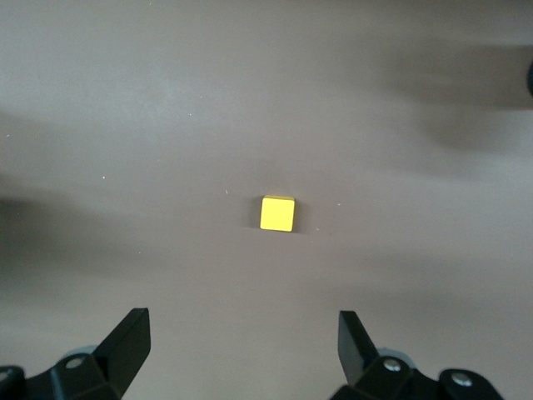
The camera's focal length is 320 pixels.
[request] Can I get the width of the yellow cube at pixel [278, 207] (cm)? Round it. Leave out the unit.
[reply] 5
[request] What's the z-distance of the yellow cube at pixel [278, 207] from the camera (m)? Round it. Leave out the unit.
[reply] 0.51
